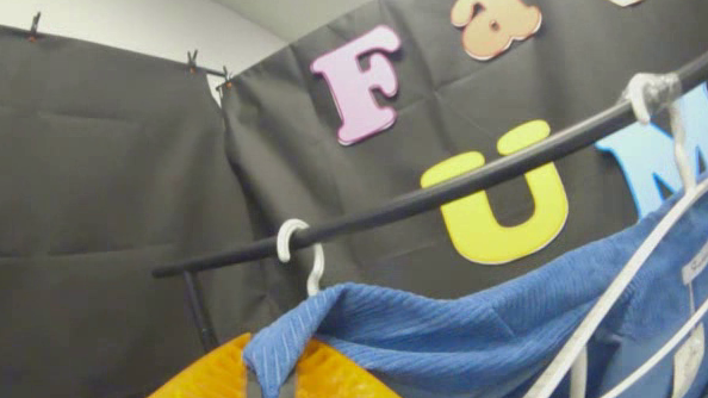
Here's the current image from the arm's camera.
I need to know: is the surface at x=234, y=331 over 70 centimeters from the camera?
yes
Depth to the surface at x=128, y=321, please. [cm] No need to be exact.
roughly 72 centimeters
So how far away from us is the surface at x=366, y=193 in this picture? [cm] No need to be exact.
roughly 100 centimeters
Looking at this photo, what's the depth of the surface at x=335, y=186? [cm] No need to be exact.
roughly 104 centimeters
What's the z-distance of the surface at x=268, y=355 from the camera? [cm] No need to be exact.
roughly 12 centimeters
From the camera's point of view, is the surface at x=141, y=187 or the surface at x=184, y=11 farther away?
the surface at x=184, y=11
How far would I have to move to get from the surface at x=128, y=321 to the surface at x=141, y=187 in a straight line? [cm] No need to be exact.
roughly 40 centimeters
